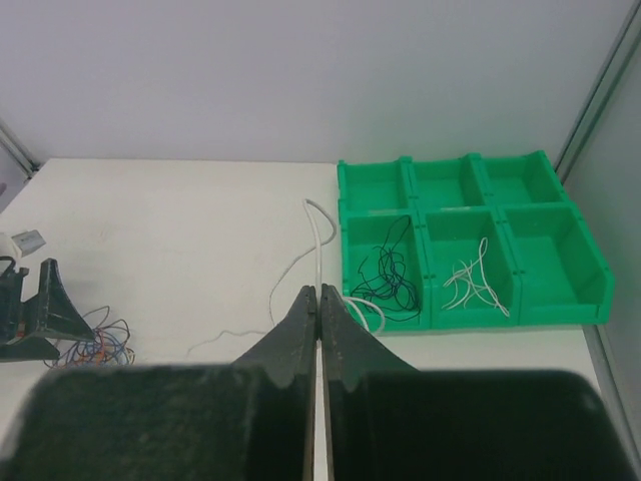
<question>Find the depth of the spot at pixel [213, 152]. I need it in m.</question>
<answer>That's 0.852 m.</answer>
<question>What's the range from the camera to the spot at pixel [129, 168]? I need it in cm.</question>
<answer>Estimated at 87.6 cm.</answer>
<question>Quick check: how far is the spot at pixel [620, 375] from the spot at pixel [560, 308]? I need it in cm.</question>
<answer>It comes to 11.4 cm.</answer>
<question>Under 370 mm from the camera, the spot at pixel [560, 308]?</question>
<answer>No</answer>
